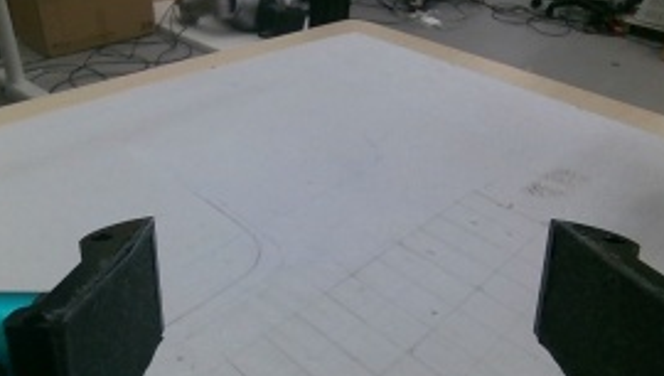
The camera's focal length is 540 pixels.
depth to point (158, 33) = 2476 millimetres
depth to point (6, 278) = 238 millimetres
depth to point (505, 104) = 469 millimetres
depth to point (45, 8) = 2077 millimetres
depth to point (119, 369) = 78 millimetres
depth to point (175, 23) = 2520 millimetres
